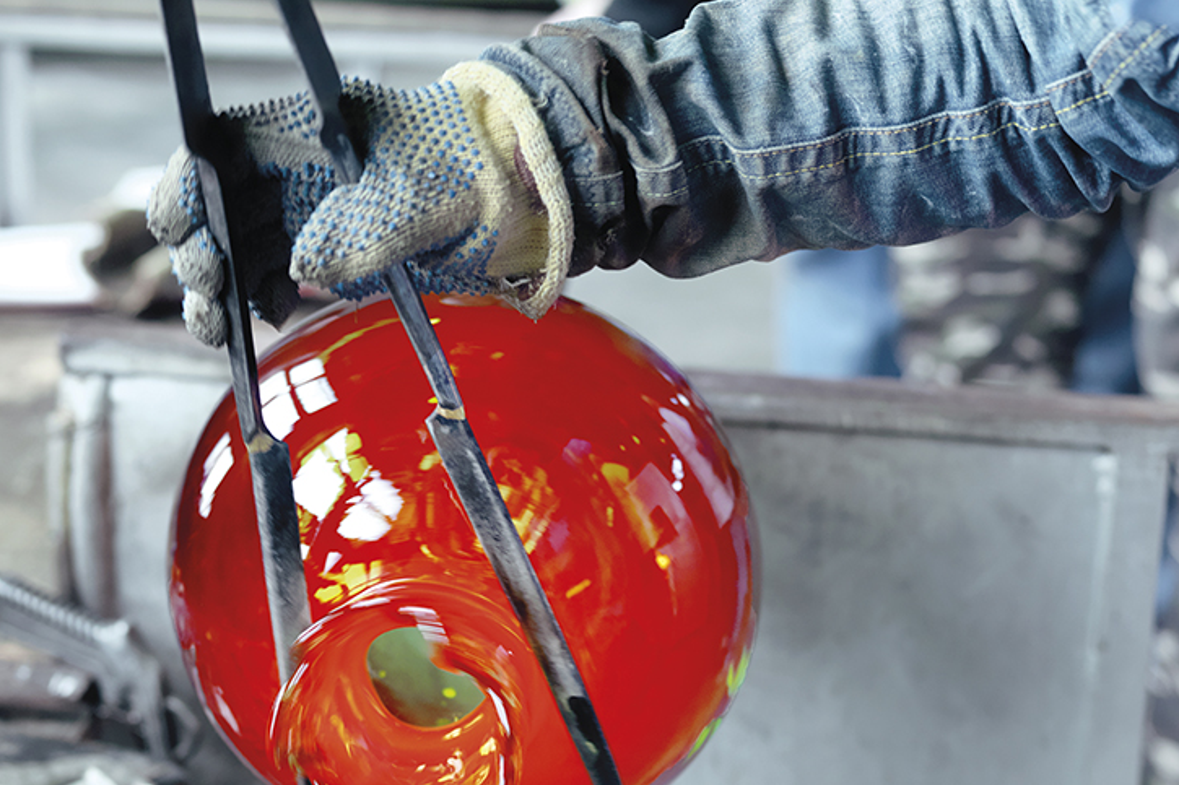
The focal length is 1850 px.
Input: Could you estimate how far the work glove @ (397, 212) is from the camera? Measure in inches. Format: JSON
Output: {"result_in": 26.5}
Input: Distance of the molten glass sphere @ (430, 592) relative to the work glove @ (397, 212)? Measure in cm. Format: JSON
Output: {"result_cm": 13.9}
